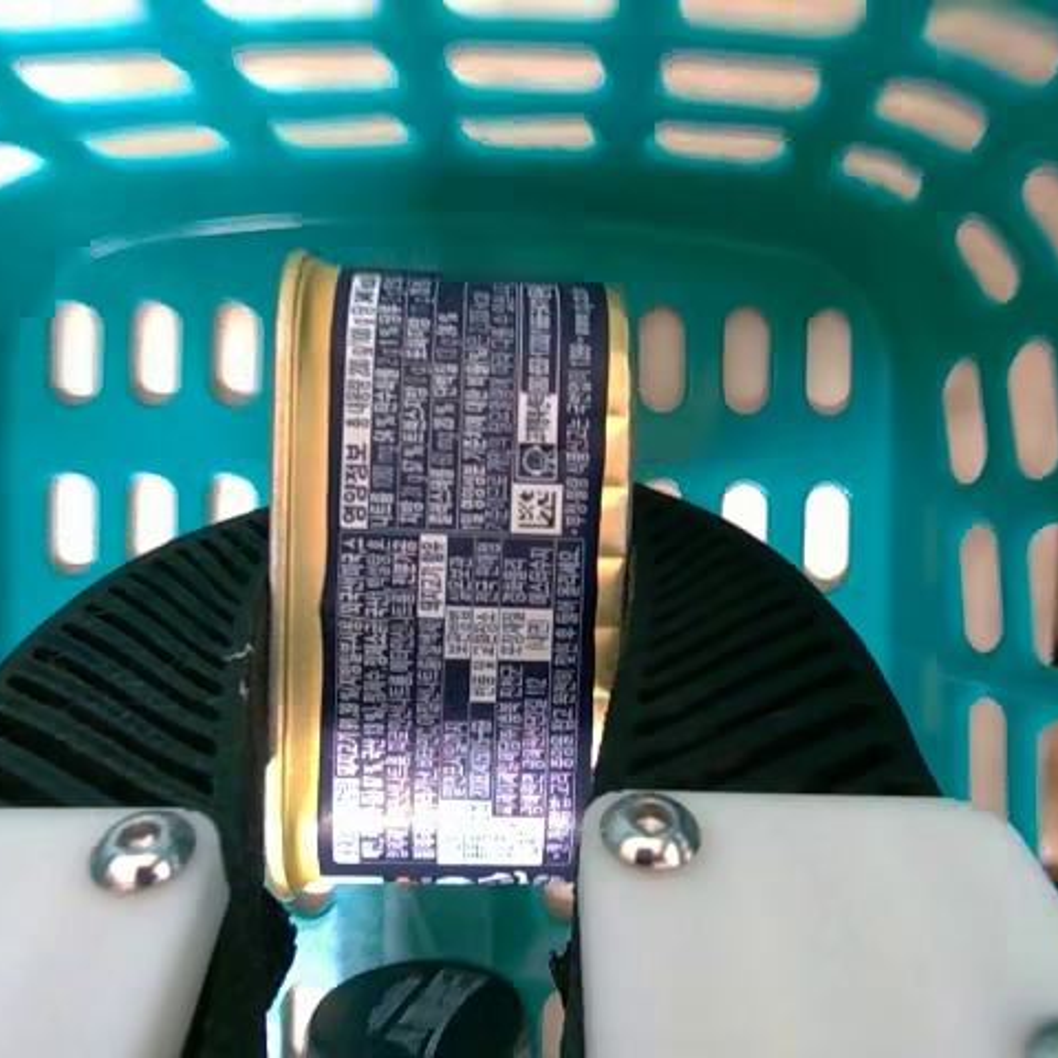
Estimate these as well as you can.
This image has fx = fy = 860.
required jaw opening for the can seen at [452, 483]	4.7 cm
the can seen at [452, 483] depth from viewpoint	11.5 cm
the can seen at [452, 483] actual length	8.1 cm
